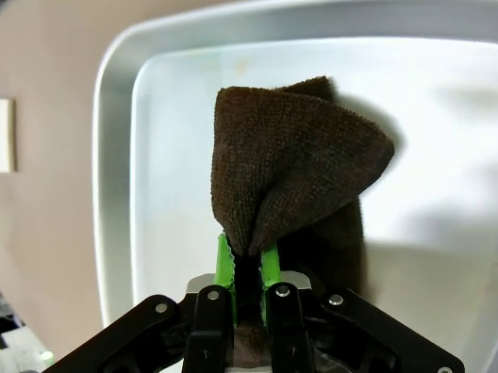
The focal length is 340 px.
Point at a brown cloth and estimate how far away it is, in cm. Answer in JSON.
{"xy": [296, 156], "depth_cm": 12.9}
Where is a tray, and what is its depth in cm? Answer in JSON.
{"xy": [435, 61], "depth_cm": 13.7}
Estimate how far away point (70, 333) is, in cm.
39.4
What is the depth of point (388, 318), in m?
0.085
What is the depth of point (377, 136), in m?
0.133
